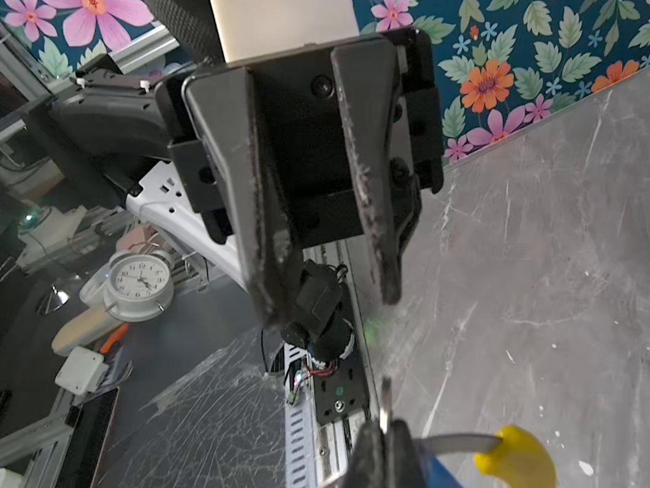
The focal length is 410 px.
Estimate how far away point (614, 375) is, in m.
0.44
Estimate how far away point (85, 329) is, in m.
0.78
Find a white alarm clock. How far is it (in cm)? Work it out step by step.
Pixel: (130, 283)
Opposite edges: (127, 321), (128, 252)
Span in pixels = √((128 - 127)² + (321 - 252)²) = 69 px
True span ≈ 12.0 cm
Distance from the camera = focal length × true span / span in pixels = 410 × 12.0 / 69 = 71.3 cm
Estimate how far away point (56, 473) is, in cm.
61.7
